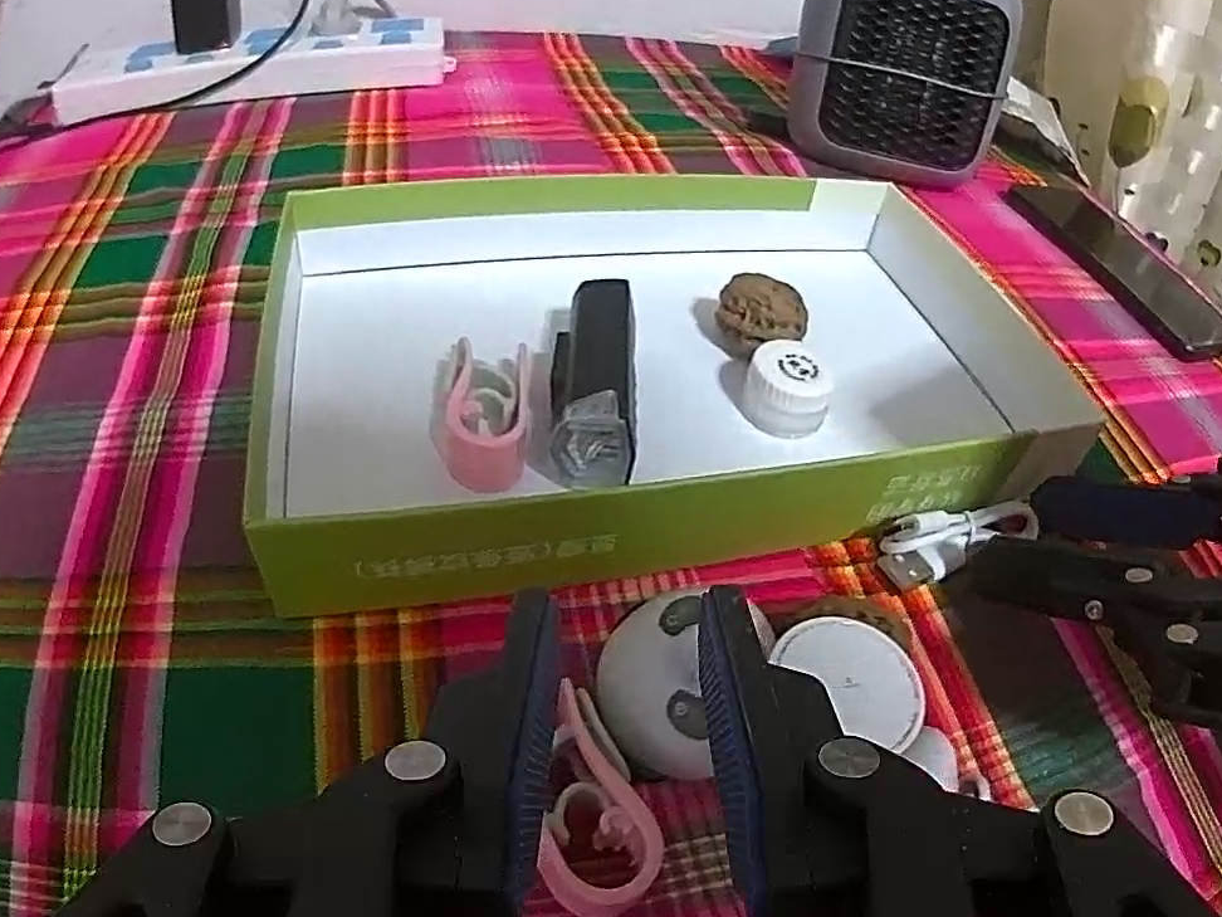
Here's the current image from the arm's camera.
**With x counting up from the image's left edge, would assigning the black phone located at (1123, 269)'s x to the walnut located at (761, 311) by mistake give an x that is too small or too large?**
too large

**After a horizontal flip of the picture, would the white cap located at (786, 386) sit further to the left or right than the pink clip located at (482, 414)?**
left

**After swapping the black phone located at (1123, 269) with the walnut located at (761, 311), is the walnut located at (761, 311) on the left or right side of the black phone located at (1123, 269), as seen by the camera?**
right

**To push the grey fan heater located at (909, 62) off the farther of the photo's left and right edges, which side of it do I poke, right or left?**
right

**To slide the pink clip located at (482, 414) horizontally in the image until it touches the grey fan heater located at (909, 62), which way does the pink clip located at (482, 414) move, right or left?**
right

